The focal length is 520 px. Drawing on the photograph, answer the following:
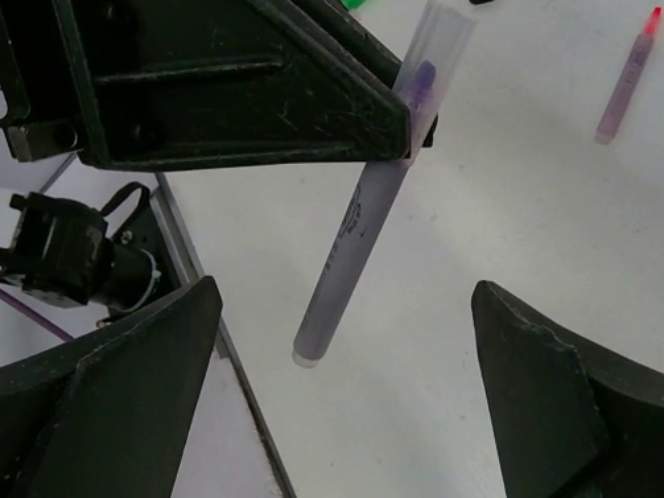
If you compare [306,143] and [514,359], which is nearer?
[514,359]

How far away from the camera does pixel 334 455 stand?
14.60 inches

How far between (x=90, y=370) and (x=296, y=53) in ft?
0.26

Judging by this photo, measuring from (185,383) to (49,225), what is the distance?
1.222 feet

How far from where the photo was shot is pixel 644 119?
1.053ft

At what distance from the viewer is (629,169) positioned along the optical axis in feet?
1.04

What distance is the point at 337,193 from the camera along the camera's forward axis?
0.45 m

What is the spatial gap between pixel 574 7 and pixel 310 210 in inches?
10.57

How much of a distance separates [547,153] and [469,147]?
61 mm

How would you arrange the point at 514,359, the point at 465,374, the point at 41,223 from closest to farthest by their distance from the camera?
the point at 514,359
the point at 465,374
the point at 41,223

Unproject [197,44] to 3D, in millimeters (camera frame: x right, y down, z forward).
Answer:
(-33, -51, 130)

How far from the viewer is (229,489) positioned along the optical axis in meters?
0.41

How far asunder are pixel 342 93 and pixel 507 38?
0.34 m

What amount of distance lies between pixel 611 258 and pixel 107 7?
0.30 meters

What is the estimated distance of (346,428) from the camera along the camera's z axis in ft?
1.22

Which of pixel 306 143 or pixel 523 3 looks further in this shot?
pixel 523 3

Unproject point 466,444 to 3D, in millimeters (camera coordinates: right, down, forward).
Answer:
(85, 122, 321)

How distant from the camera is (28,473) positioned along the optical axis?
6.9 centimetres

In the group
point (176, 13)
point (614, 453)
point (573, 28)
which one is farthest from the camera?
point (573, 28)

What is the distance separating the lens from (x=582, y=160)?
1.103 feet

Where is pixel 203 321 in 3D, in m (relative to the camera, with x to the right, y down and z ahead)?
(-0.033, 0.019, 0.137)

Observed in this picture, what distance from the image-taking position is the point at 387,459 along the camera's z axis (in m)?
0.35

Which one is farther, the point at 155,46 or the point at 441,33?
the point at 155,46
